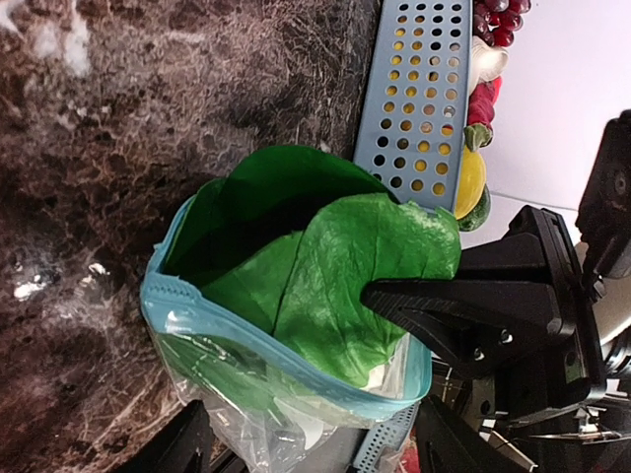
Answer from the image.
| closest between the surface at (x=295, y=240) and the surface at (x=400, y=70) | surface at (x=295, y=240) |
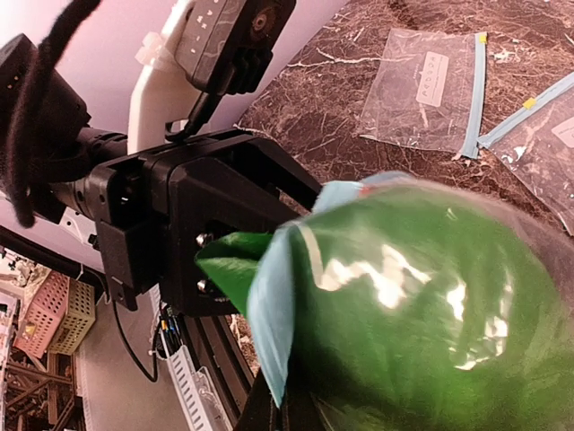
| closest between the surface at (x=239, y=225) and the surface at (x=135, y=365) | surface at (x=239, y=225) |
